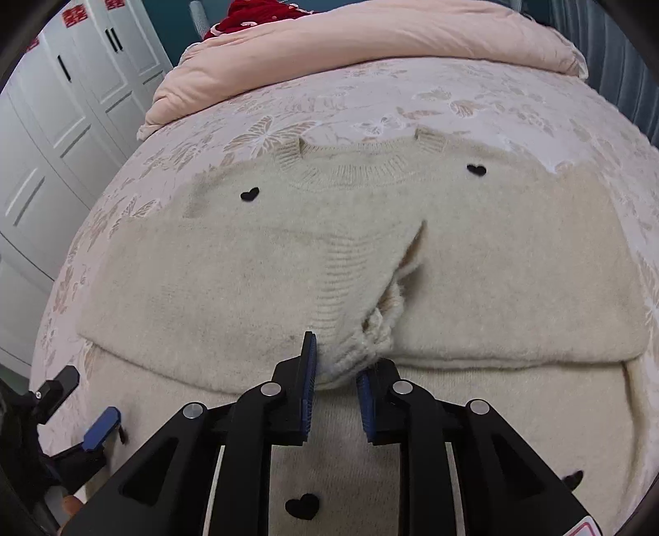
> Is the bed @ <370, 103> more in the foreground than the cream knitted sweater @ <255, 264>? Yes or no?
No.
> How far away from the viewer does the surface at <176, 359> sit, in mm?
152 mm.
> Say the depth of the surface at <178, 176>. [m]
0.338 m.
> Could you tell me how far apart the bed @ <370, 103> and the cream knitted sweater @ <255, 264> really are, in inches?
12.8 in.
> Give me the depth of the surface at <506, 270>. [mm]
141 mm.
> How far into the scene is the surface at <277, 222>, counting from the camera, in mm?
201 mm.
